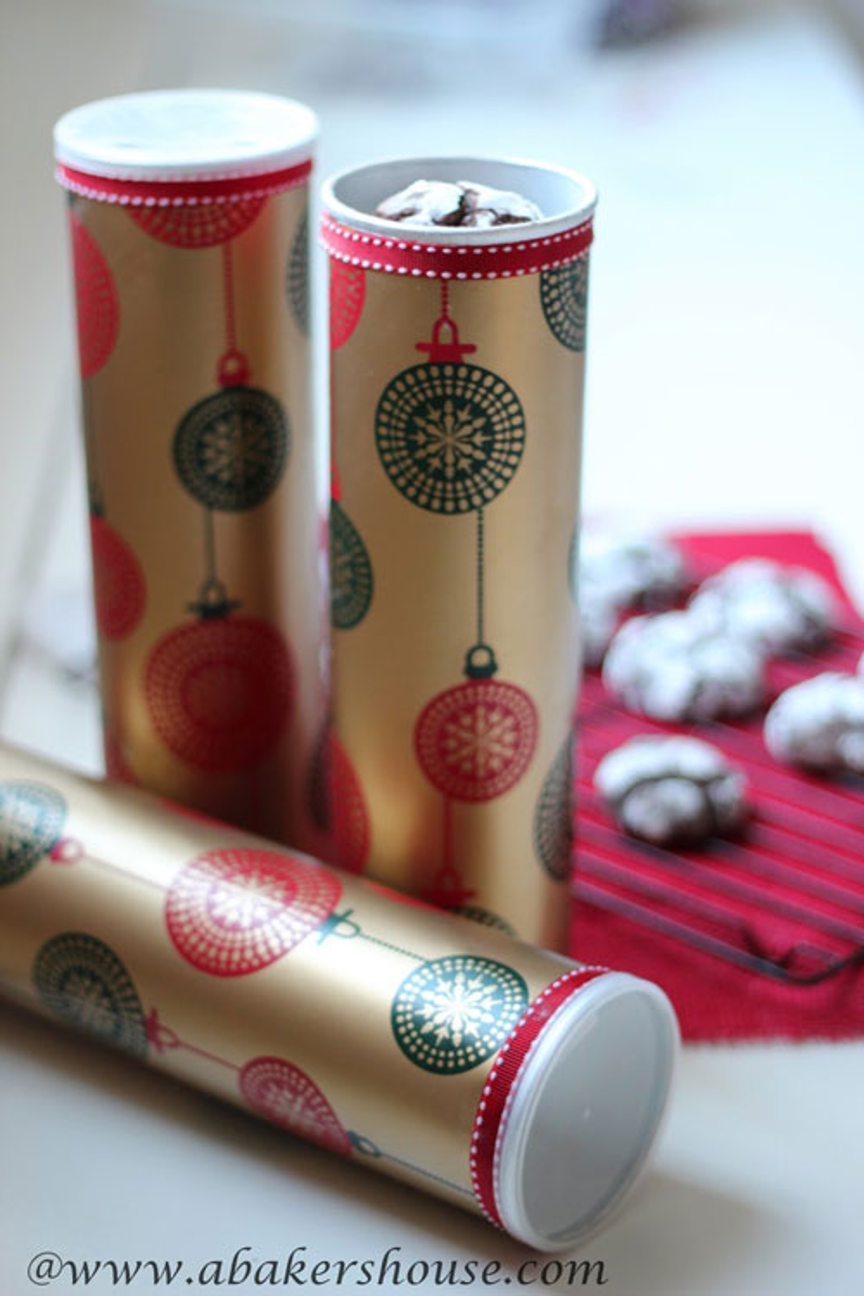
Input: Do you know how wide the gold wrapped cylindrical container at (460, 538) is? Tell me briefly.
Output: Something like 0.070 m.
Input: How long would the chocolate crinkle cookie at (457, 206) be if I held it up to a ruler? Tell me briefly.
Output: 0.047 m or so.
Input: In the real world, how long is the red ribbon trim at (453, 254)? Tell me briefly.
Output: Somewhere around 0.073 m.
